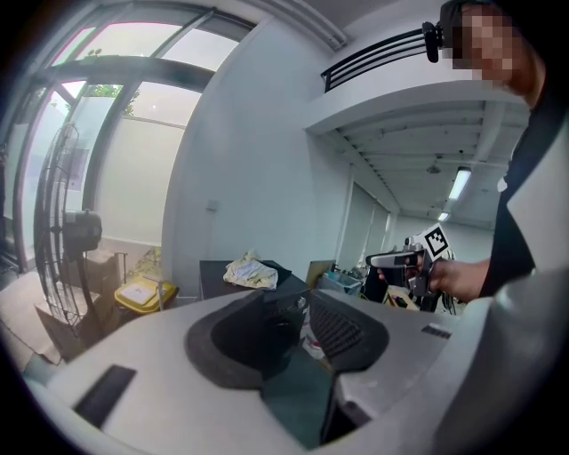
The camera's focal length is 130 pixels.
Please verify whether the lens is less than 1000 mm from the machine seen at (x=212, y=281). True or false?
true
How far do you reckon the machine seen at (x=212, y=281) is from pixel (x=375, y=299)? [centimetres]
roughly 287.9 cm
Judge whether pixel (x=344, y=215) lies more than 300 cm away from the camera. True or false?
false
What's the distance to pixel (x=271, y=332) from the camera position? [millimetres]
roughly 594 mm
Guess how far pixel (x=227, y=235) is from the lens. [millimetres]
roughly 1146 mm
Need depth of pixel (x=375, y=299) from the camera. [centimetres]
roughly 212.0 cm
